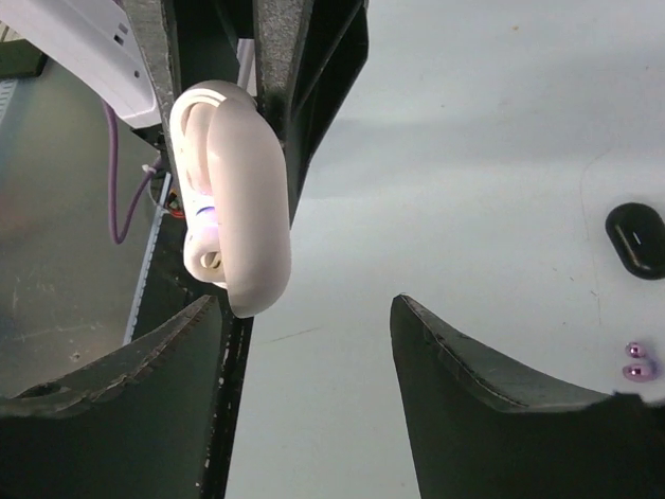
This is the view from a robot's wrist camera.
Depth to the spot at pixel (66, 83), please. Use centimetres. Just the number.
67.4
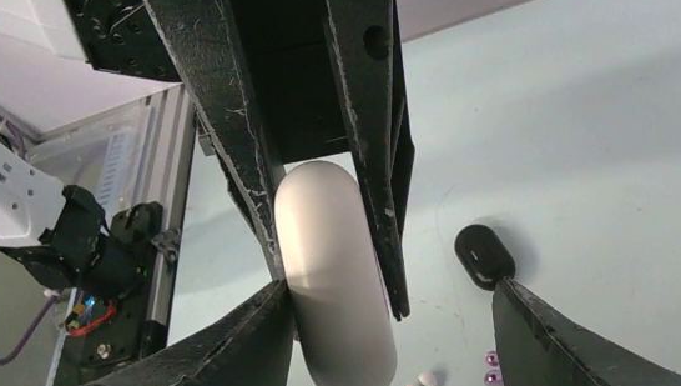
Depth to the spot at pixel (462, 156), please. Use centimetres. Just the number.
54.8
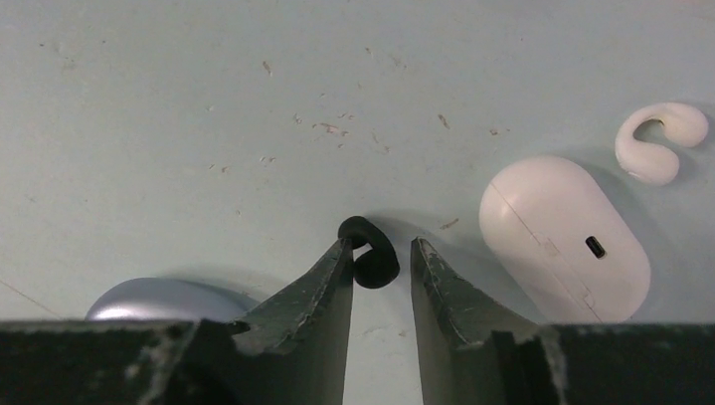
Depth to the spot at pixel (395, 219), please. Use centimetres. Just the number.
15.6
